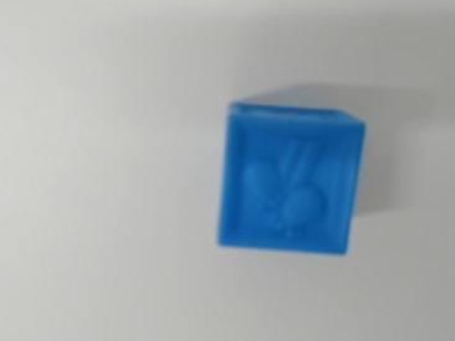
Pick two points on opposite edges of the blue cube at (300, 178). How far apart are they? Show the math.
Real span ≈ 5.3 cm
Opposite edges: (224, 173), (356, 183)
Span in the image = √((356 - 224)² + (183 - 173)²) = 132 px
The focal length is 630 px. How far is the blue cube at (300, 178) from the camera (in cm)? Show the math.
Depth = focal length × real span / span in the image = 630 × 5.3 / 132 = 25.3 cm
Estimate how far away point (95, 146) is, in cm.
30.0
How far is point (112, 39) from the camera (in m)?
0.288
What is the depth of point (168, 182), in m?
0.305
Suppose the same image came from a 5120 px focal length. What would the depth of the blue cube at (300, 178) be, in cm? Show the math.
Depth = focal length × real span / span in the image = 5120 × 5.3 / 132 = 205.6 cm
